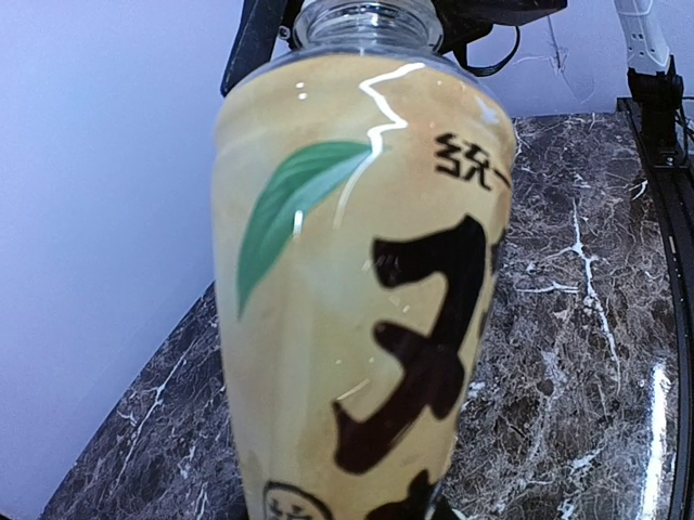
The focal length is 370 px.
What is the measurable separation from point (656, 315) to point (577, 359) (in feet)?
0.331

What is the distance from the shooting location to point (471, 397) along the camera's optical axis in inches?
12.28

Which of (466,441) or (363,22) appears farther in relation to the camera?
(466,441)

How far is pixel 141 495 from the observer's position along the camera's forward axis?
6.0 centimetres

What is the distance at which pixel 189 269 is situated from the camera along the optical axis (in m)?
0.670

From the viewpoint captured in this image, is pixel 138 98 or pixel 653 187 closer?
pixel 653 187

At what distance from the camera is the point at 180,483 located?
7.8 centimetres

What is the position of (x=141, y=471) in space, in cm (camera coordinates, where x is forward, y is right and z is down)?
(38.5, -25.6, 27.5)

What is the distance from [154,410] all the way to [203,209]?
15.32 inches

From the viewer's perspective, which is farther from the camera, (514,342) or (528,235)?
(528,235)

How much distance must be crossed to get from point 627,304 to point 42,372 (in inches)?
30.79

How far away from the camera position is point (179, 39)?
2.003 ft

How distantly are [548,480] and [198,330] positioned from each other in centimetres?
58.3

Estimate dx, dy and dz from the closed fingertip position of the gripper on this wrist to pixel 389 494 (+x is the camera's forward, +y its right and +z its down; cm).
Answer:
(-3.7, 0.7, -1.3)

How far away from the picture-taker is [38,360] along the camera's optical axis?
1.433 ft

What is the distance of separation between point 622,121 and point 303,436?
0.771 metres

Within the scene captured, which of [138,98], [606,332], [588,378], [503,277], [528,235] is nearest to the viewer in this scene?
[588,378]

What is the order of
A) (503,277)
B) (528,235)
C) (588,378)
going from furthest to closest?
(528,235), (503,277), (588,378)

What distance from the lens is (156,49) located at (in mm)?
575

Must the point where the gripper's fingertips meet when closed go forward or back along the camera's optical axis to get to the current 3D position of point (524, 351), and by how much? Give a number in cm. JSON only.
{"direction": "forward", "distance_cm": 22.9}

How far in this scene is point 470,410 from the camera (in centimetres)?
30.4

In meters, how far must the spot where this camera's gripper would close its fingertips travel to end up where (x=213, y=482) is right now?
0.342

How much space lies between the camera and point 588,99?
0.636m

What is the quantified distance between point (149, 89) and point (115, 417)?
0.574 meters

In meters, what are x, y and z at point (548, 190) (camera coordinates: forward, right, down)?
(0.480, 0.309, -0.104)

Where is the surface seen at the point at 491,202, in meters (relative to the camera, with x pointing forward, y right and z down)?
(0.061, 0.027, -0.010)

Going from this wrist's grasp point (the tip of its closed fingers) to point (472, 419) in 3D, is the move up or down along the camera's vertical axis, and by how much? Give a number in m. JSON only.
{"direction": "down", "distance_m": 0.087}
